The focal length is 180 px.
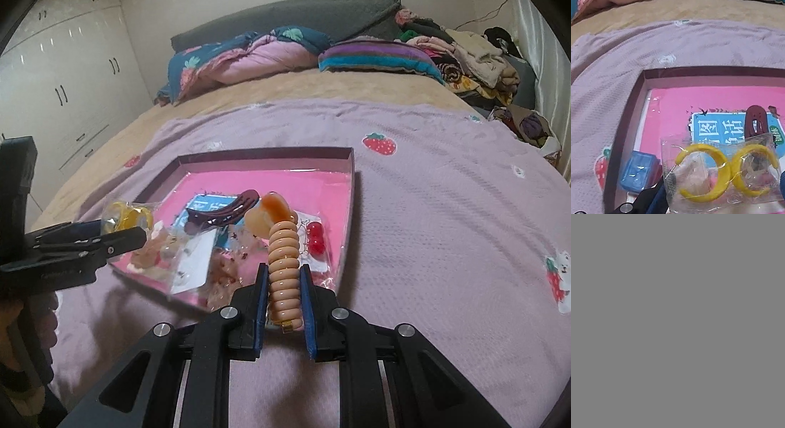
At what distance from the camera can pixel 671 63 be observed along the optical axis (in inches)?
13.20

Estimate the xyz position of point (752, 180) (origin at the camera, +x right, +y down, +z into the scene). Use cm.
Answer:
(5.1, 5.2, 10.9)

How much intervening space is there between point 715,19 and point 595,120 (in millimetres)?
466

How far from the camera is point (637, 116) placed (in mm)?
247

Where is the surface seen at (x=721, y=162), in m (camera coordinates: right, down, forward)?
(0.029, 0.038, 0.115)

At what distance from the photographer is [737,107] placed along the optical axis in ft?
0.813

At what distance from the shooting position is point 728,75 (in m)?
0.276

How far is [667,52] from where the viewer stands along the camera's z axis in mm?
368

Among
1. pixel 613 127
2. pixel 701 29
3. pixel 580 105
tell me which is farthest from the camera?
pixel 701 29

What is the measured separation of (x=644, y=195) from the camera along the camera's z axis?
0.086m

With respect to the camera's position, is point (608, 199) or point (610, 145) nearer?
point (608, 199)

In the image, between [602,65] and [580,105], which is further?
[602,65]

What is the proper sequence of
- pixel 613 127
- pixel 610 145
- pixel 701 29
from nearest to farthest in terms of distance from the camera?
pixel 610 145 → pixel 613 127 → pixel 701 29

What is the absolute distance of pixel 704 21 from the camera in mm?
492

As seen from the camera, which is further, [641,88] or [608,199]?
[641,88]

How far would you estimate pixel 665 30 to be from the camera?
46.0 cm

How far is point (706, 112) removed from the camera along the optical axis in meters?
0.246

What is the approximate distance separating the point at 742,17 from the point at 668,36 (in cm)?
34.0

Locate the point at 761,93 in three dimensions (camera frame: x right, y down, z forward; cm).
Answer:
(13.3, -2.4, 26.5)

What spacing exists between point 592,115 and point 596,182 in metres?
0.109

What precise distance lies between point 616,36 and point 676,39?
0.172 metres

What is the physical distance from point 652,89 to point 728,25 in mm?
334

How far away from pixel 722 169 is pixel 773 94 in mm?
207
